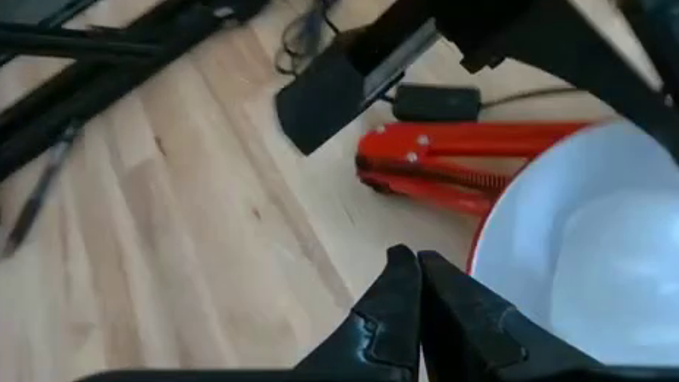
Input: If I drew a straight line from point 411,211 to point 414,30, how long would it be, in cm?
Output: 19.0 cm.
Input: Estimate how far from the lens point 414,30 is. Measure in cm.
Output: 13.2 cm.
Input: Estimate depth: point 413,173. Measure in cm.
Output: 29.4 cm.
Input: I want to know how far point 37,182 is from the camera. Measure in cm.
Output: 46.8 cm.
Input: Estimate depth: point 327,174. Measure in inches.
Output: 13.7 in.
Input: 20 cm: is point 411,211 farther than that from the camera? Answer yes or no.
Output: Yes.
